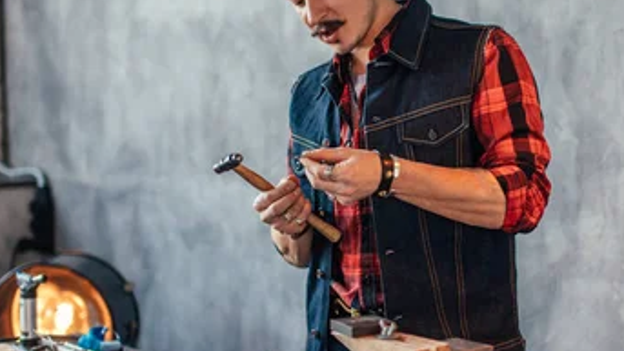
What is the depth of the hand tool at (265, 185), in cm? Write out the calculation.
Opposite edges: (220, 160), (340, 234)
Real size across the line of sight ≈ 28.5 cm
Size in pixels = √((340 − 220)² + (234 − 160)²) = 141 px
Focal length ≈ 1310 px
Distance = focal length × real size ÷ size in pixels = 1310 × 28.5 ÷ 141 = 264.8 cm
